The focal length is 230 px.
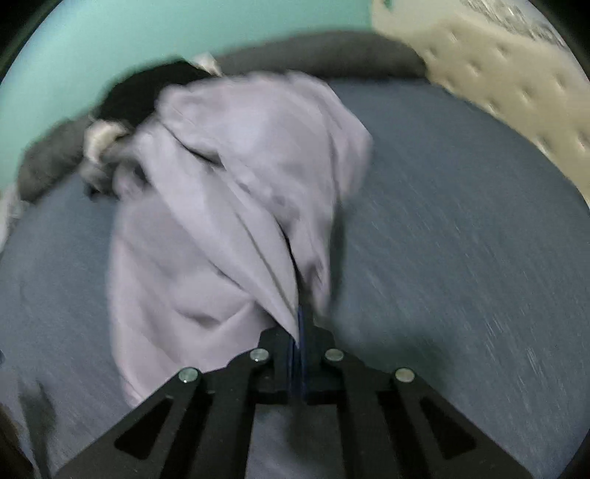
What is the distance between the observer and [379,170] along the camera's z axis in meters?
0.29

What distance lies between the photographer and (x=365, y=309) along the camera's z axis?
7.14 inches

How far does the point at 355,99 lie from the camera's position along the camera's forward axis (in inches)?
18.70

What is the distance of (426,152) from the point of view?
31.0 centimetres

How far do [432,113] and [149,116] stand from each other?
0.63 metres

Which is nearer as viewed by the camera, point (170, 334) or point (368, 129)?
point (170, 334)

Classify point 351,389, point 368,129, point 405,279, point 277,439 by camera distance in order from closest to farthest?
1. point 351,389
2. point 277,439
3. point 405,279
4. point 368,129

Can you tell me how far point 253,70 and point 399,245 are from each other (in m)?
0.66

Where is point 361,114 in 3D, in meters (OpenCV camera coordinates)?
(0.148, -0.305, 0.414)

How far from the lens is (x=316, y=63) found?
1.659ft

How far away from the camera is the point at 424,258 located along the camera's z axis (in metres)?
0.20

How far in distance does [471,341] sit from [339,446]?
14.0 cm

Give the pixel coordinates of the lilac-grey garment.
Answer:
(236, 206)

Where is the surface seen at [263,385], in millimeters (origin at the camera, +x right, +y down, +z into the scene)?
(-11, 47, 71)

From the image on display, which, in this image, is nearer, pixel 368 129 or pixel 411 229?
pixel 411 229

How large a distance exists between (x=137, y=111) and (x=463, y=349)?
2.024 ft

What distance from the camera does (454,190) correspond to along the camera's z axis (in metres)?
0.25

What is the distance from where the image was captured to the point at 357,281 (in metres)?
0.20
